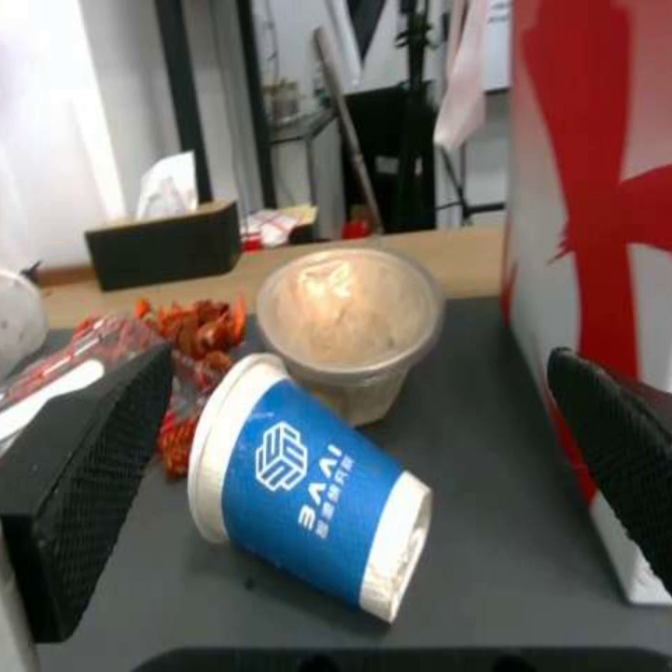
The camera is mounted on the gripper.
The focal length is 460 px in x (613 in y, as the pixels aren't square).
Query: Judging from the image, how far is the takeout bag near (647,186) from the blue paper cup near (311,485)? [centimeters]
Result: 17.6
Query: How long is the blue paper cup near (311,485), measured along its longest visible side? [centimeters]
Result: 13.5
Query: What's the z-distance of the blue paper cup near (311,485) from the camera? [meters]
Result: 0.234
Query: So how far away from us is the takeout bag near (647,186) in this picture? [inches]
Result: 6.9
